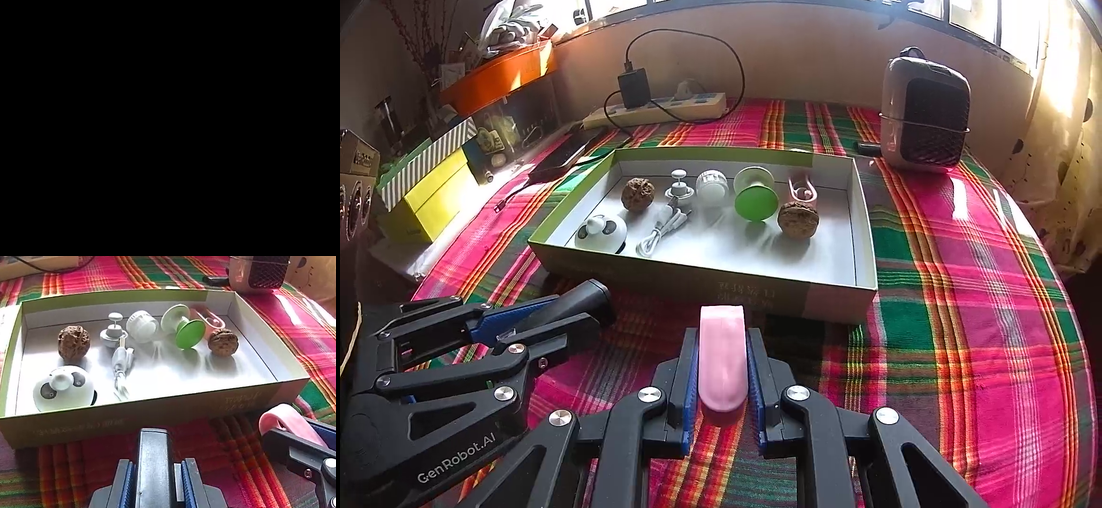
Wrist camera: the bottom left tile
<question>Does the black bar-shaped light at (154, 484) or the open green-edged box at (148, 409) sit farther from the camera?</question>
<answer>the open green-edged box</answer>
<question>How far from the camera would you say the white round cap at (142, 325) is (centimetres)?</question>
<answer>22.5 centimetres</answer>
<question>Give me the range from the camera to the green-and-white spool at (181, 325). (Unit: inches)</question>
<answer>9.0 inches</answer>
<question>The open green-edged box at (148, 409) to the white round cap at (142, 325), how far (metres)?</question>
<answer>0.100 metres</answer>
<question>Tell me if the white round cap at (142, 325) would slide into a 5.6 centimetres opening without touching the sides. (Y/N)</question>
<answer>Y</answer>
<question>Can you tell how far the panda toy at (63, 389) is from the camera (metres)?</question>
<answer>0.169 metres</answer>
